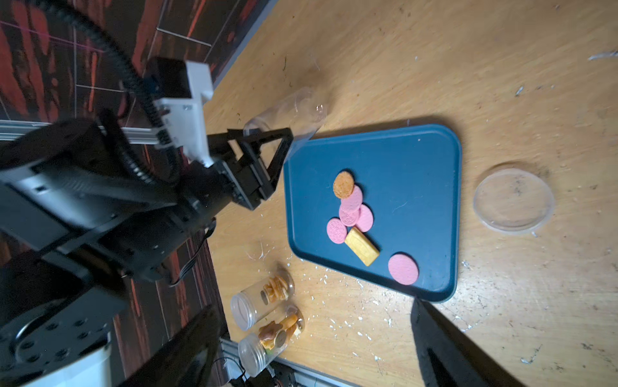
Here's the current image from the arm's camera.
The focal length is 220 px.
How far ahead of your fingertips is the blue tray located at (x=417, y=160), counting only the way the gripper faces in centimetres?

About 21.2 cm along the axis.

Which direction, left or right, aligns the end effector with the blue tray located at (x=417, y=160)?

Going by the photo, right.

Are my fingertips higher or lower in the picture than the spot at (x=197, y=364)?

In the picture, the fingertips appear higher than the spot at (x=197, y=364).

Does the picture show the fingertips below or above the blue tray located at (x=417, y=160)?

The fingertips appear below the blue tray located at (x=417, y=160) in the picture.

